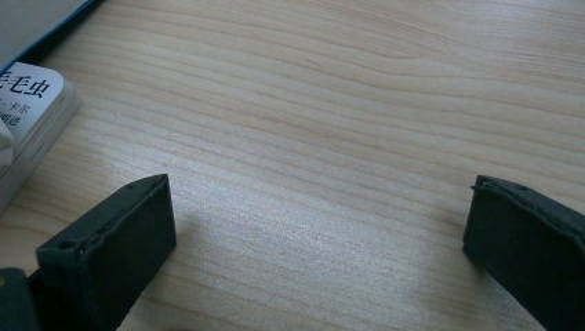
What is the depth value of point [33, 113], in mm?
106 mm
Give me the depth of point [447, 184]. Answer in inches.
4.2 in
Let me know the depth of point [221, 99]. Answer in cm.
12.2 cm
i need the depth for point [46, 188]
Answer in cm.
10.5 cm
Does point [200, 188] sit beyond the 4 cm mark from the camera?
Yes
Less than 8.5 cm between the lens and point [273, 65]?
No
